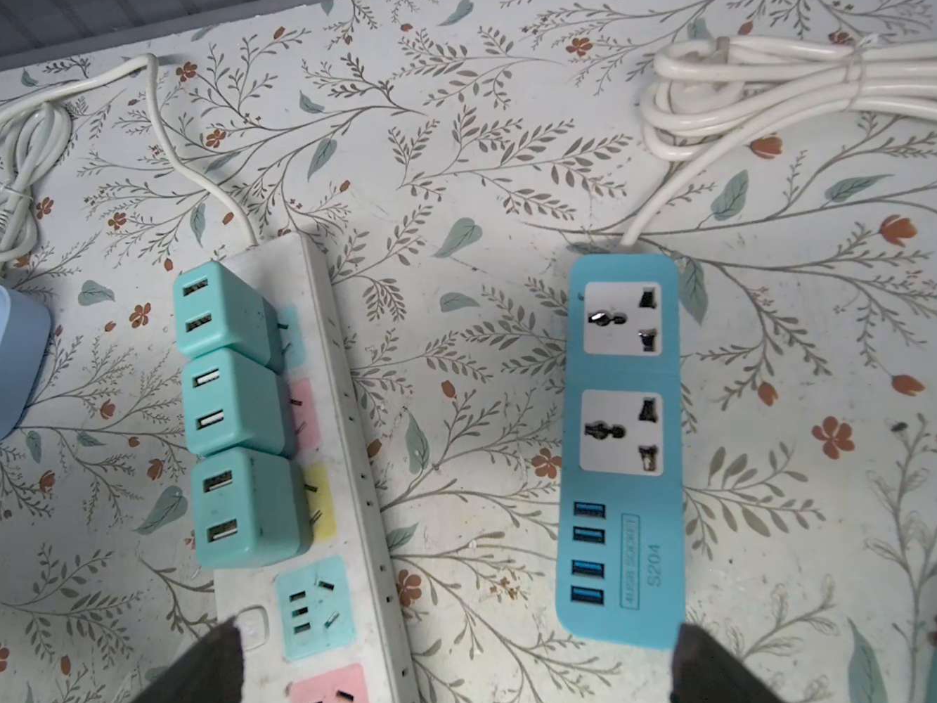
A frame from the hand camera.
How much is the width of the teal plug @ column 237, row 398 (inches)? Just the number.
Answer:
1.8
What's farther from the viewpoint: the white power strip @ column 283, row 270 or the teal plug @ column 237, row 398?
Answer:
white power strip
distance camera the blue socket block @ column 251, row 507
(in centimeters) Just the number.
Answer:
18.1
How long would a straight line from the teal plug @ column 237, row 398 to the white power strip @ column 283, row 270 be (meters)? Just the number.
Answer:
0.094
